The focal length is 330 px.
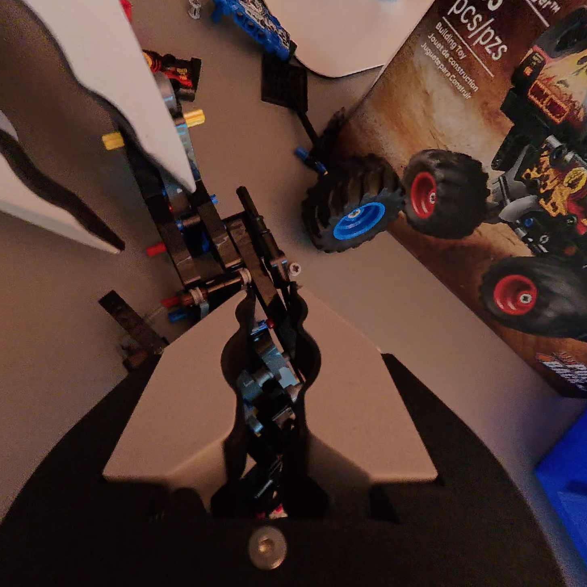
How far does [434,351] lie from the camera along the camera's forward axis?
22.8cm

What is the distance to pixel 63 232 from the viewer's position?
0.121 metres

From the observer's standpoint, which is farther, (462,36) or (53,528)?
(462,36)

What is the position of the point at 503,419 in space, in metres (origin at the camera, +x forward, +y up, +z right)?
(0.236, -0.091, 0.148)

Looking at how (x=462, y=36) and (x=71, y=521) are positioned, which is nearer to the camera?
(x=71, y=521)

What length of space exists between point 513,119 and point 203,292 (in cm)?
14.8

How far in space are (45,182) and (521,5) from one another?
0.576 ft

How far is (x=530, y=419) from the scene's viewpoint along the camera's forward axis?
246mm

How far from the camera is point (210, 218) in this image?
0.467ft

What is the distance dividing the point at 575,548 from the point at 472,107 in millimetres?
300

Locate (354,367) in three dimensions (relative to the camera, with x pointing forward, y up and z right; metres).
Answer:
(0.089, -0.021, 0.016)

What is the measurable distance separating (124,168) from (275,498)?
0.602 feet

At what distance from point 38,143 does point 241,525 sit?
0.664 feet

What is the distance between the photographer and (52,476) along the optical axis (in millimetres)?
56

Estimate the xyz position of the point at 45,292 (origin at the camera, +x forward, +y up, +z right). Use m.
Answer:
(0.148, 0.000, -0.120)

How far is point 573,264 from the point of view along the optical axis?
0.180 m

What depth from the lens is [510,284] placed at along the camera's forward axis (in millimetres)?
211

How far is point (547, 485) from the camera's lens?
0.226 metres

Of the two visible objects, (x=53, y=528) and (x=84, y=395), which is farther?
(x=84, y=395)

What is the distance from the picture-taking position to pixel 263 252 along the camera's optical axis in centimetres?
14.5

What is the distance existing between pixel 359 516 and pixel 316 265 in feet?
0.542
